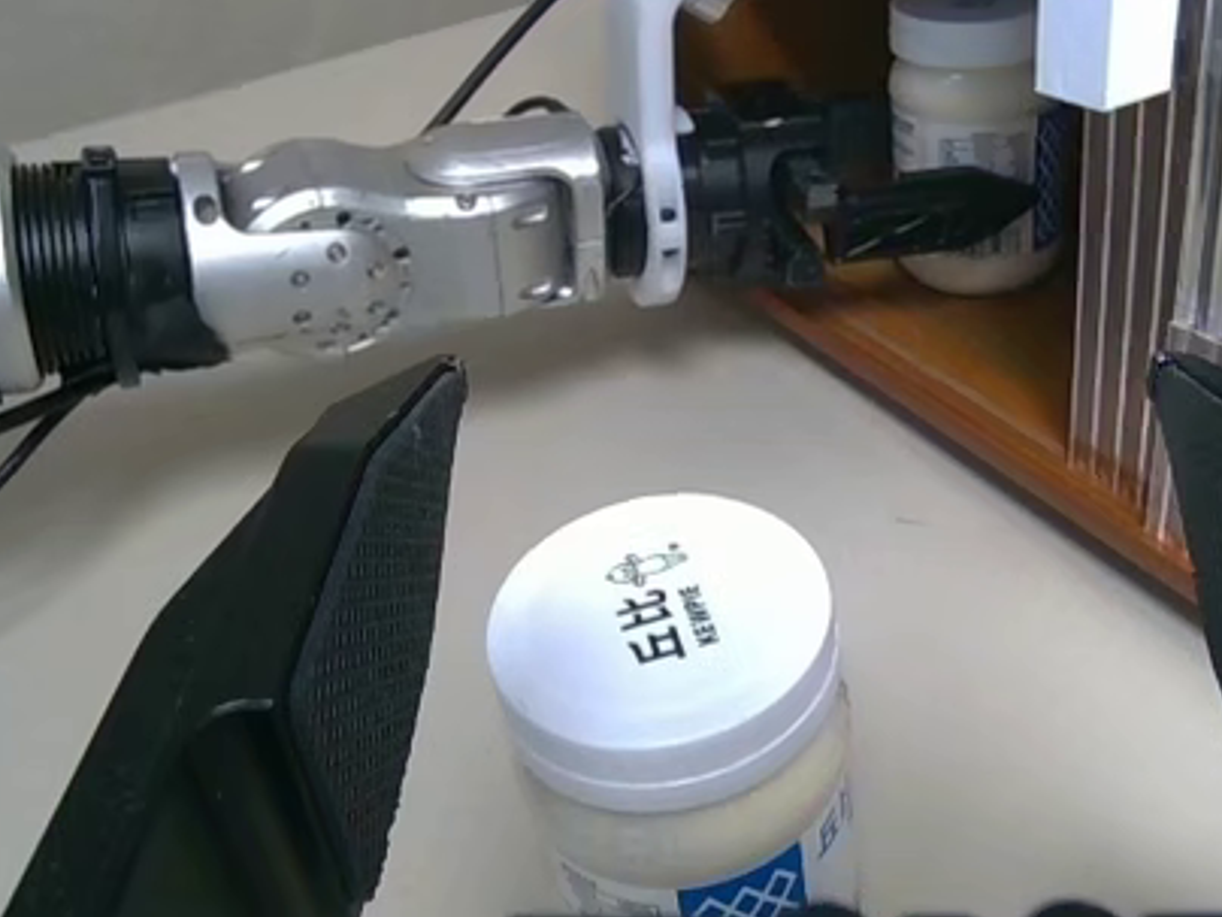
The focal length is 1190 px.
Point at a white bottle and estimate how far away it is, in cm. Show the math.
Location: (660, 640)
Opposite edges: (512, 740), (842, 693)
Apparent size = √((842 - 512)² + (740 - 693)²) = 333 px
Actual size ≈ 4.8 cm
Depth = focal length × actual size / apparent size = 1190 × 4.8 / 333 = 17.2 cm
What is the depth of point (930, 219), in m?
0.348
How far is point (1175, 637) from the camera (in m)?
0.280
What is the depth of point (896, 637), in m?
0.290
